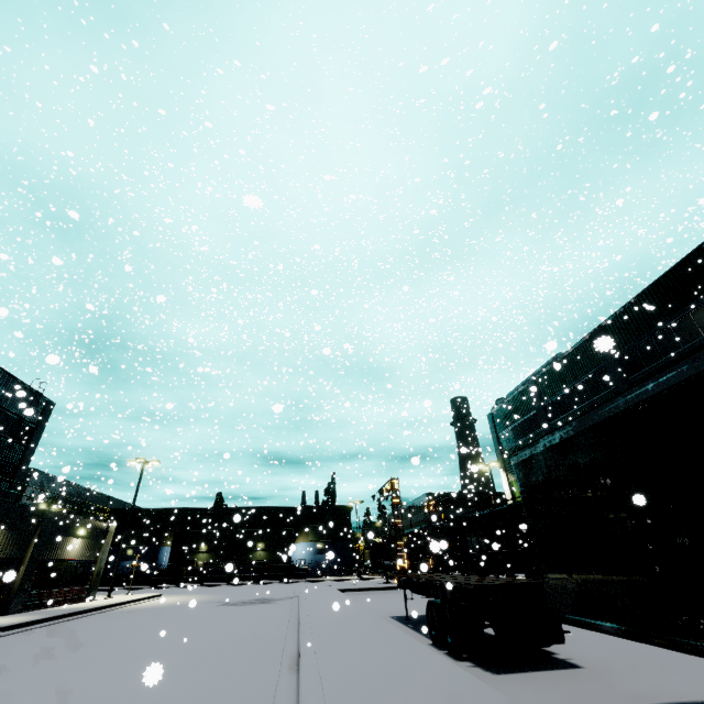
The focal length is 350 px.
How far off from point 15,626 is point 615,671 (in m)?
20.8

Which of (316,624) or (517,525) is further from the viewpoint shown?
(517,525)

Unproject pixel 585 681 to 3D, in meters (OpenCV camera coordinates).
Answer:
(4.62, 6.51, 6.95)

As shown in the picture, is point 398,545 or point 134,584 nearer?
point 398,545

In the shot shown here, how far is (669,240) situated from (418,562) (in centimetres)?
5528

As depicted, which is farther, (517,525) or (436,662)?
(517,525)

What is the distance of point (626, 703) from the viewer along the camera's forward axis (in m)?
5.86

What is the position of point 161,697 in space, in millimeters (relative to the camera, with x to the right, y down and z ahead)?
(-3389, 6143, 6250)

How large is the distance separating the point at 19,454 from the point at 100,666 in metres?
28.7

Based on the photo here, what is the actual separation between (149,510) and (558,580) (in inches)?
2684

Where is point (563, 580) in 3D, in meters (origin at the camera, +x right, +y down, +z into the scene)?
(3.51, 3.78, 5.83)

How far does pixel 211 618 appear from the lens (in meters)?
15.9

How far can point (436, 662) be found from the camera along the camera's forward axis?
6.68 meters

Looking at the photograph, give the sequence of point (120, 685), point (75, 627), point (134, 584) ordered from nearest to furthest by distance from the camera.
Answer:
1. point (120, 685)
2. point (75, 627)
3. point (134, 584)

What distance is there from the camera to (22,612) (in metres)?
19.0

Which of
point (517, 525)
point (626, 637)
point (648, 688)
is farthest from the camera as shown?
point (517, 525)

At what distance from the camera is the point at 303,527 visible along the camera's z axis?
61.0 meters

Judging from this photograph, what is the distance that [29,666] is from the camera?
8758 millimetres

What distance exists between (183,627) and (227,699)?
33.1 ft

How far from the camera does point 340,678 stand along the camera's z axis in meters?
5.99

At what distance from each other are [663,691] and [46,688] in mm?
11705

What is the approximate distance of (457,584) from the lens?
945 centimetres

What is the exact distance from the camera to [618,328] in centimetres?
2255
